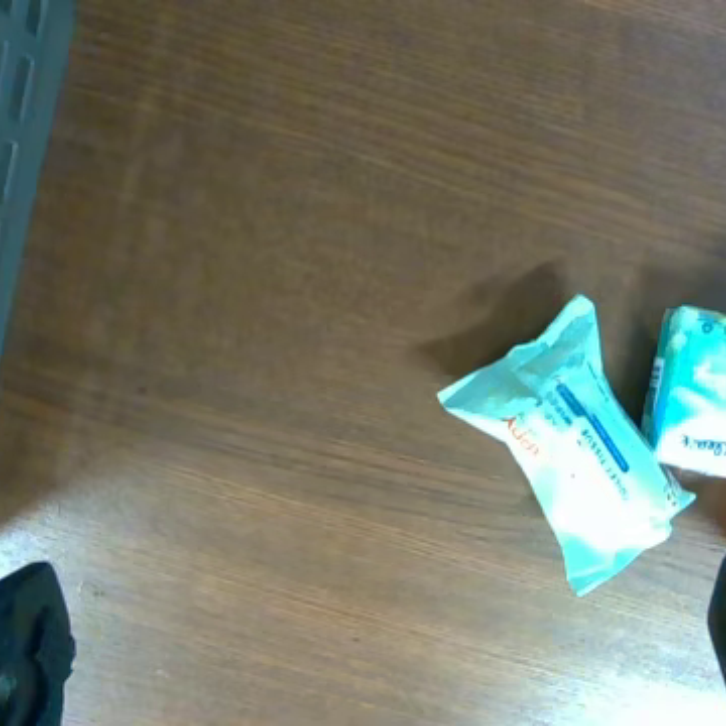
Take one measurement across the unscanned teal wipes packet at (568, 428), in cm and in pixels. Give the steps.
Actual span ~ 11.3 cm
Edge pixels: (514, 350), (650, 545)
Span in pixels = sqrt((650 - 514)**2 + (545 - 350)**2) = 238 px
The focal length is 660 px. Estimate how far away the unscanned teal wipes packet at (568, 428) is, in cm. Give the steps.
Distance from the camera = focal length * actual span / span in pixels = 660 * 11.3 / 238 = 31.3 cm
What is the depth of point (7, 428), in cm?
35.6
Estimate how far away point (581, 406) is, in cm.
30.4
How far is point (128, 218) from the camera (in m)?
0.34
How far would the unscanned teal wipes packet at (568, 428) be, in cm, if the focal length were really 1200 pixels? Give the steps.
Distance from the camera = focal length * actual span / span in pixels = 1200 * 11.3 / 238 = 57.0 cm
